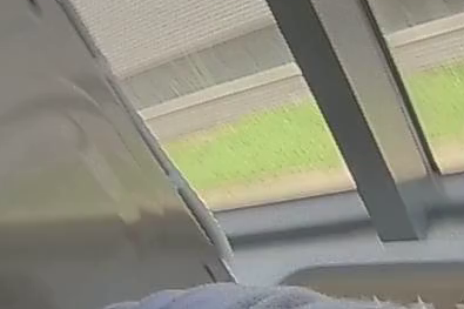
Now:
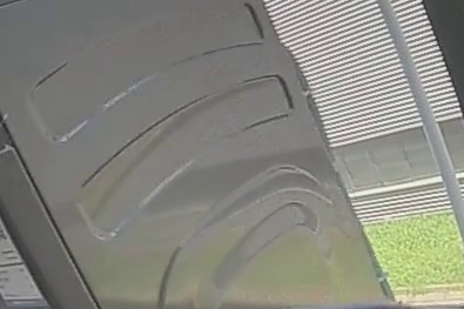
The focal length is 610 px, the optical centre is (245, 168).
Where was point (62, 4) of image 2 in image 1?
out of view
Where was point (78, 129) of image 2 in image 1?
out of view
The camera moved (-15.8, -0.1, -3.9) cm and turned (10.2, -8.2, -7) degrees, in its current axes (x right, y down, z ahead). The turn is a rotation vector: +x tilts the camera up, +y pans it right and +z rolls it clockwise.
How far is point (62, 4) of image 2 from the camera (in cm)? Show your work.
Match in image 1: out of view, so can't triangulate
Estimated depth: about 46.3 cm
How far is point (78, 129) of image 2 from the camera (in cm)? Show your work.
Match in image 1: out of view, so can't triangulate
Estimated depth: about 45.7 cm
